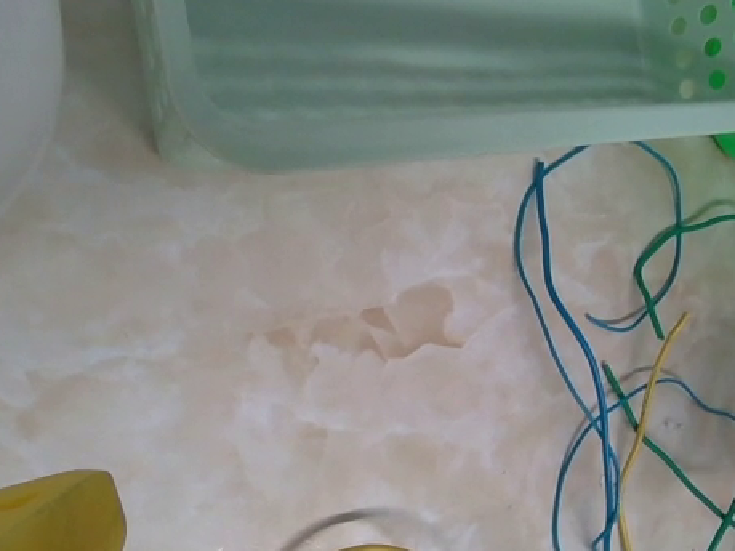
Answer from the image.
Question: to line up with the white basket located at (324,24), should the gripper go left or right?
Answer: left

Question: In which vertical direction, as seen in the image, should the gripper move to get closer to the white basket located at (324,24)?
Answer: up

